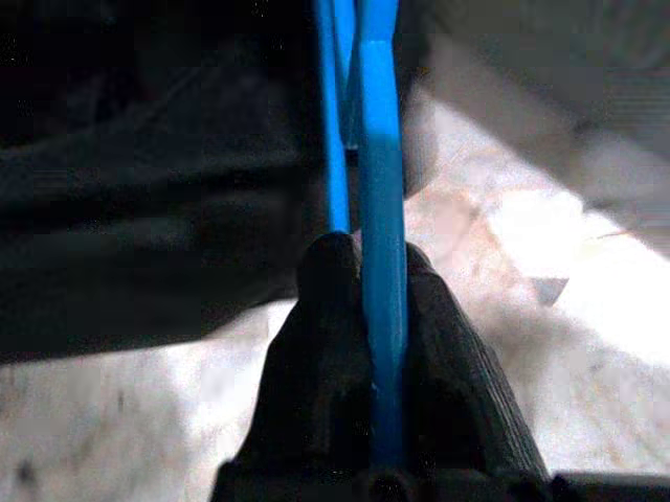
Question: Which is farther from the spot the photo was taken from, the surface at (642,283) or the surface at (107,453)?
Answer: The surface at (107,453)

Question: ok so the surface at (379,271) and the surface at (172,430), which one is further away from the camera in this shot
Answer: The surface at (172,430)

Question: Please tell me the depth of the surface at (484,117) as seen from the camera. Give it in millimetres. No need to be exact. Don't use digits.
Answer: Eight hundred six millimetres

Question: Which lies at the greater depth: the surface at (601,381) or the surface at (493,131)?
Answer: The surface at (493,131)

